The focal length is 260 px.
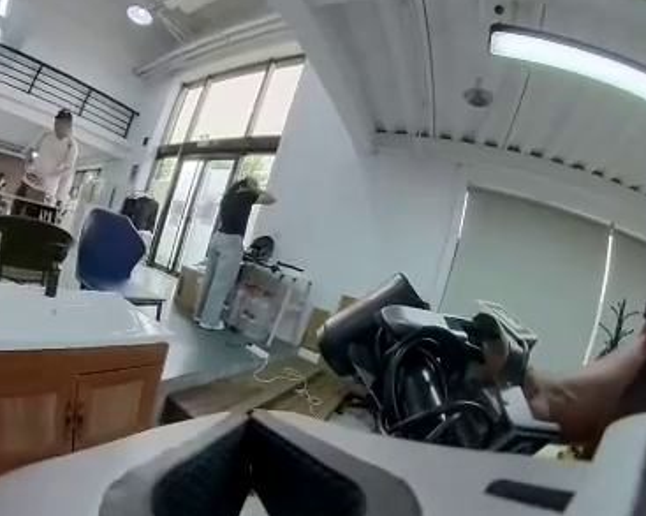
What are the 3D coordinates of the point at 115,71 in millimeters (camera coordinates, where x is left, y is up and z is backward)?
(4527, 4642, -4299)

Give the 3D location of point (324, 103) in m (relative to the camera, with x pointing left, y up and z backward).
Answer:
(-0.111, 2.112, -3.454)

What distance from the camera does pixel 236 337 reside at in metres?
2.418

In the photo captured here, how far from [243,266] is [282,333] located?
0.858 meters

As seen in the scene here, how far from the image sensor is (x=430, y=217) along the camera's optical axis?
111.53 inches

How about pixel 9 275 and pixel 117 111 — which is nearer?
pixel 9 275

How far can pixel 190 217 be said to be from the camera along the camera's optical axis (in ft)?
14.315

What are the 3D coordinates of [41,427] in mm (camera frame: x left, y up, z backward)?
(647, -422, -331)

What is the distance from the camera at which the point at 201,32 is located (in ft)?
14.544

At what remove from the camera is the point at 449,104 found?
2.287m

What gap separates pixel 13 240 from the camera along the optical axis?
0.672m

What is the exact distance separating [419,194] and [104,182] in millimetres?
6836

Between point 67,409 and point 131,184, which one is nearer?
point 67,409

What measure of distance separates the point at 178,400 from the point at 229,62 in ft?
19.497

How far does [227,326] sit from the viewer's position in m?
2.654

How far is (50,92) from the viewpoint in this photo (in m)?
3.172

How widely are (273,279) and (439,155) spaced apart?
7.288ft

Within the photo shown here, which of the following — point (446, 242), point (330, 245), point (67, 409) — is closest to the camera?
point (67, 409)

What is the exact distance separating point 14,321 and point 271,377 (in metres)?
1.853

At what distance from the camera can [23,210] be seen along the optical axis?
145.8cm

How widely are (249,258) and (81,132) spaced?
5342 millimetres

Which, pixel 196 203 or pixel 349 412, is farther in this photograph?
pixel 196 203

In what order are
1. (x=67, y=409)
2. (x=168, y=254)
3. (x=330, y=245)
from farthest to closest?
(x=168, y=254)
(x=330, y=245)
(x=67, y=409)
